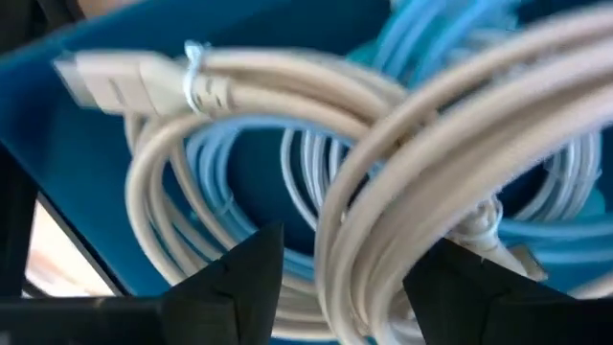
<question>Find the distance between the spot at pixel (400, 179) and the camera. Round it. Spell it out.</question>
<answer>seven centimetres</answer>
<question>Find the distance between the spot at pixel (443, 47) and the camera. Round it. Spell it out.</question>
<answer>ten centimetres</answer>
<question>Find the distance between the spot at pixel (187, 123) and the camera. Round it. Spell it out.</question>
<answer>ten centimetres</answer>
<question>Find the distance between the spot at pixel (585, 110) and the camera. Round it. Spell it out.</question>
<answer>six centimetres</answer>
